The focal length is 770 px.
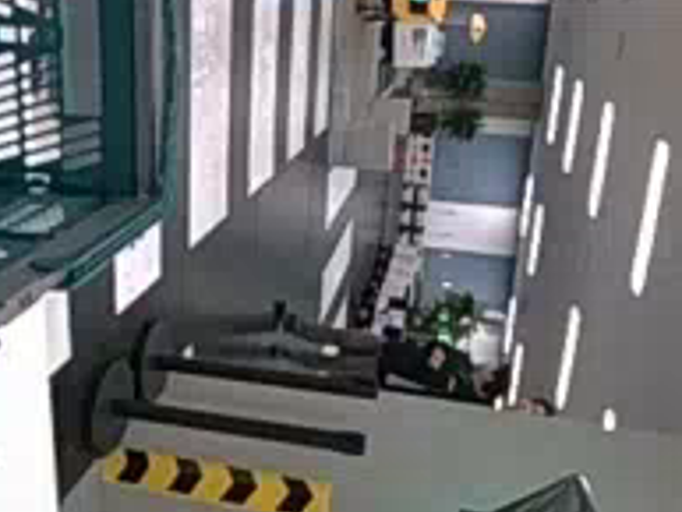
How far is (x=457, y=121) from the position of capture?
1254.5cm

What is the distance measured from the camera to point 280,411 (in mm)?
3093

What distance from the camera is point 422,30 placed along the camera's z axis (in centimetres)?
890.4

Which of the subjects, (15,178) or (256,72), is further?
(256,72)

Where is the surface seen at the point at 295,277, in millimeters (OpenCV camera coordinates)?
(-363, 158, 5868)

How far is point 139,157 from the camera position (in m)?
0.424

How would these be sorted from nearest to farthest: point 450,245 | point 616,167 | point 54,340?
point 54,340
point 616,167
point 450,245

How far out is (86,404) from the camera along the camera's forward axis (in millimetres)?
2448

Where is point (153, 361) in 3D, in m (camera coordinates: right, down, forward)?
(-0.719, 0.404, 2.897)

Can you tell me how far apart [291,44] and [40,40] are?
4.484 m

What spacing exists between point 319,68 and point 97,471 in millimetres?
3946

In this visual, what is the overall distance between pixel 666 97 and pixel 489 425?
167.33 inches

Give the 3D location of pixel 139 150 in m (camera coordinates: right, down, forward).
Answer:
(-0.114, -0.060, 0.422)

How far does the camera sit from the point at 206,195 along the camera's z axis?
3.442m

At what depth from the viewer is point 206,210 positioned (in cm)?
347.1

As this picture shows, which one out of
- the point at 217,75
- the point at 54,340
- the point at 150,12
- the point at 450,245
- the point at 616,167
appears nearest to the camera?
the point at 150,12

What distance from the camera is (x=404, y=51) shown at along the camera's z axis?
890.1cm

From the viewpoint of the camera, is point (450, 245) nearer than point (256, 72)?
No

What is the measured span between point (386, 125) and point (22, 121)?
21.345ft

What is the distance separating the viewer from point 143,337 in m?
2.852

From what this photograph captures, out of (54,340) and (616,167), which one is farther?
(616,167)

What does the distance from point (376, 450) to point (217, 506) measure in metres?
0.611

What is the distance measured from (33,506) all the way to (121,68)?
421 millimetres
